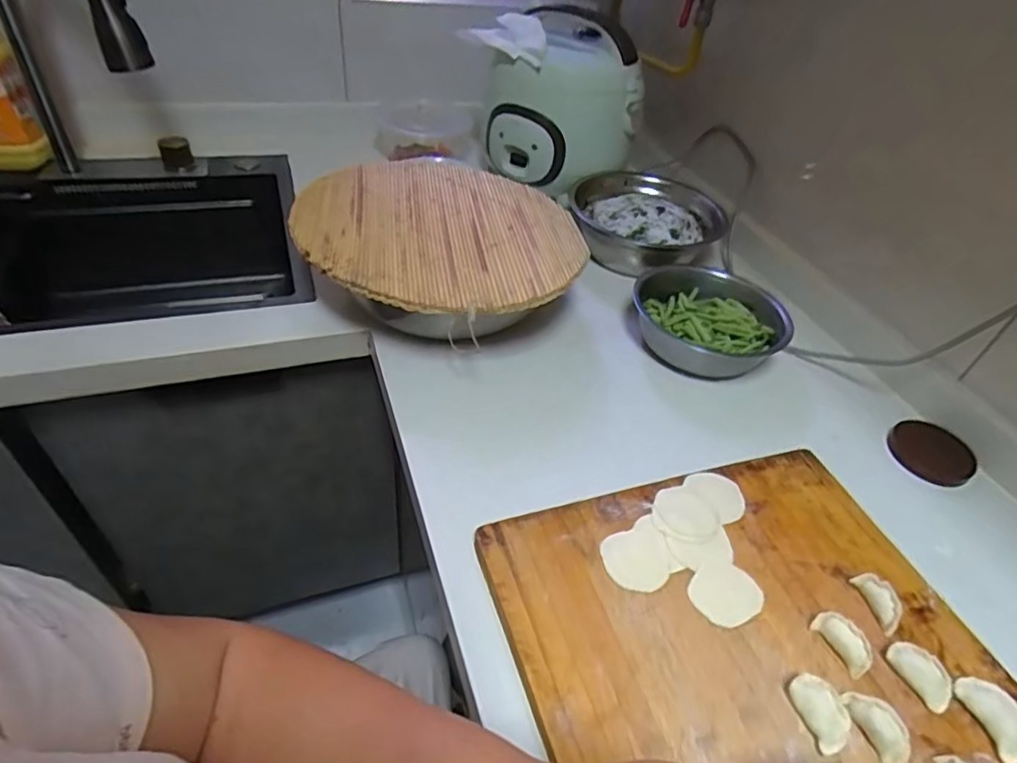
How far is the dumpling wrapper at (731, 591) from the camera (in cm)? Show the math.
Endpoints: (698, 568), (750, 619)
True span ≈ 5.9 cm
Apparent span = sqrt((750 - 698)^2 + (619 - 568)^2) = 73 px
Focal length ≈ 570 px
Distance from the camera = focal length * true span / apparent span = 570 * 5.9 / 73 = 46.1 cm
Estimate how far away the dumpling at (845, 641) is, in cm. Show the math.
Endpoints: (819, 612), (869, 670)
True span ≈ 5.7 cm
Apparent span = sqrt((869 - 819)^2 + (670 - 612)^2) = 77 px
Distance from the camera = focal length * true span / apparent span = 570 * 5.7 / 77 = 42.2 cm
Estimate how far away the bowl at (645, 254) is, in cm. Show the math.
Endpoints: (573, 217), (728, 217)
True span ≈ 23.6 cm
Apparent span = 728 - 573 = 155 px
Distance from the camera = focal length * true span / apparent span = 570 * 23.6 / 155 = 86.8 cm
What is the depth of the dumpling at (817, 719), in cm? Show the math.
Endpoints: (798, 674), (842, 750)
True span ≈ 6.0 cm
Apparent span = sqrt((842 - 798)^2 + (750 - 674)^2) = 88 px
Distance from the camera = focal length * true span / apparent span = 570 * 6.0 / 88 = 38.9 cm
